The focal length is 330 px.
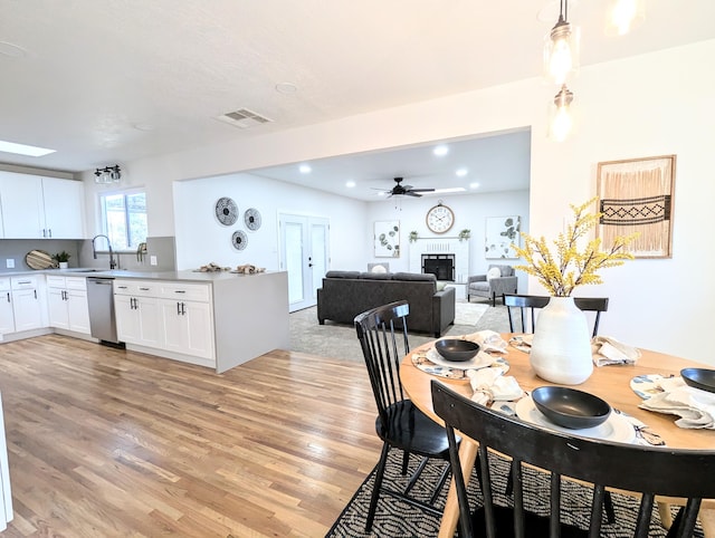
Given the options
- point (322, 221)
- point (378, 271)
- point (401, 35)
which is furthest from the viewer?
point (322, 221)

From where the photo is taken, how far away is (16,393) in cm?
285

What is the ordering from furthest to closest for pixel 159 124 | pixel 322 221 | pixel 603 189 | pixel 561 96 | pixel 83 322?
pixel 322 221 > pixel 83 322 > pixel 159 124 > pixel 603 189 > pixel 561 96

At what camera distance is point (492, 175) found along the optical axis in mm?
6129

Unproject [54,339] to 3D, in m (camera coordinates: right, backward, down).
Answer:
(-4.10, -4.49, 0.96)

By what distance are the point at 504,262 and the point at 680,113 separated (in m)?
5.98

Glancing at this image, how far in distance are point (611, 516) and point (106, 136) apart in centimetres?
513

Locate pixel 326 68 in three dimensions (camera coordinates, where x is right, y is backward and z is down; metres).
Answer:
(-0.21, -2.32, -1.40)

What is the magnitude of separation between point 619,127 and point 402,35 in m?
1.61

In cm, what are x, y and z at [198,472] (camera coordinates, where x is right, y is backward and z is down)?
(-89, -186, 114)

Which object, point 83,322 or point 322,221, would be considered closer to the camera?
point 83,322

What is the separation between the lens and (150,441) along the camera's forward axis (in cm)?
216

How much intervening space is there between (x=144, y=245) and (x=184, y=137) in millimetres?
1931

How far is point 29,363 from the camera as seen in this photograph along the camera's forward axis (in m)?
3.60

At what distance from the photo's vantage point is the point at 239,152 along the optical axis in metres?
3.83

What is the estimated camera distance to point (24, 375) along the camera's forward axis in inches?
128

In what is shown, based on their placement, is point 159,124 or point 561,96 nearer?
point 561,96

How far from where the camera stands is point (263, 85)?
2.54m

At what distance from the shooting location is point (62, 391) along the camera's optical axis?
2906 millimetres

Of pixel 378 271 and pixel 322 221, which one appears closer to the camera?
pixel 378 271

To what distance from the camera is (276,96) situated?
8.95 ft

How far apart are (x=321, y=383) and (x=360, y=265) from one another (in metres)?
6.34

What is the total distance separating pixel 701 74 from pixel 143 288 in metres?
5.03
